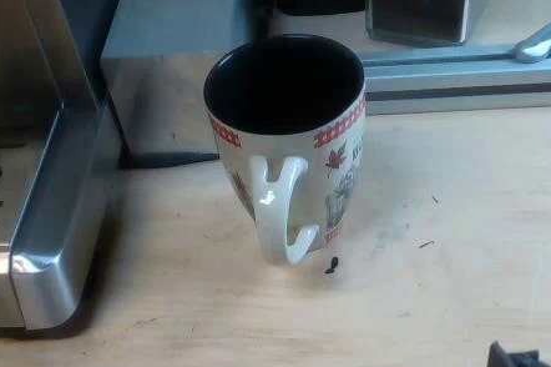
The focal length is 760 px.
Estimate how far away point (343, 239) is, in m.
0.46
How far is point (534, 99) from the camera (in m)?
0.51
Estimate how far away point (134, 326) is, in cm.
42.7
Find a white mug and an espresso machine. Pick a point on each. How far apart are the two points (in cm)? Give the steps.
White mug: at (286, 95), depth ≈ 43.1 cm
Espresso machine: at (0, 142), depth ≈ 45.0 cm
Offset in the image plane ≈ 16.9 cm
Depth offset = 45.0 − 43.1 = 1.9 cm
Straight-line distance = √(offset in the image plane² + depth offset²) = √(16.9² + 1.9²) = 17.0 cm
